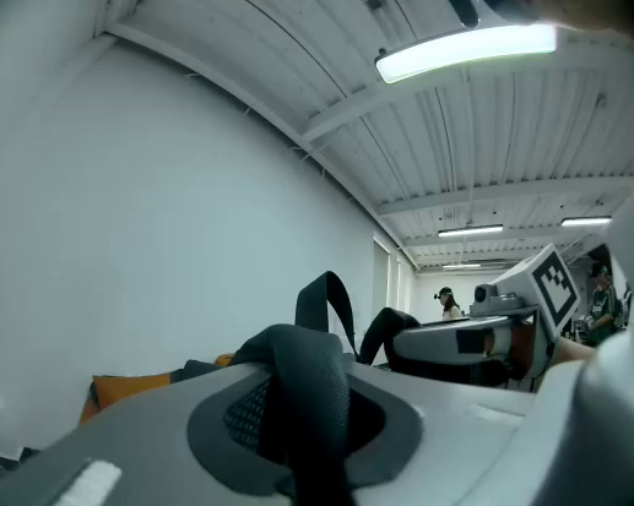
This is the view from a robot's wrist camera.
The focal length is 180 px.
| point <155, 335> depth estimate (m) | 0.754 |
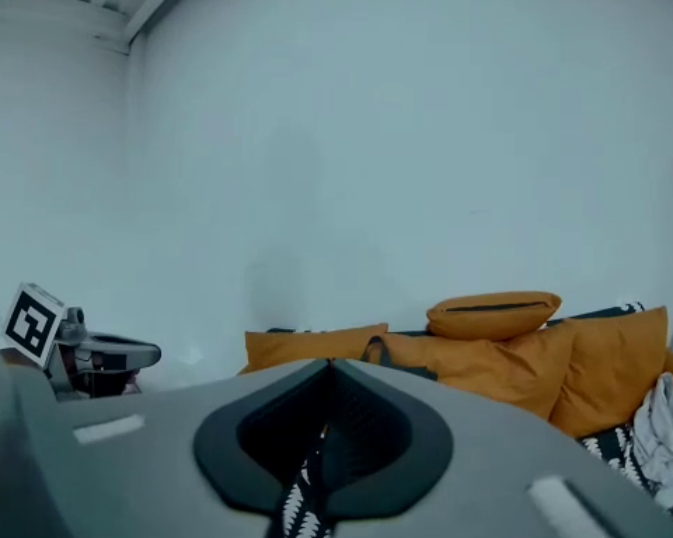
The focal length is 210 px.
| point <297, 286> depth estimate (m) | 0.811 |
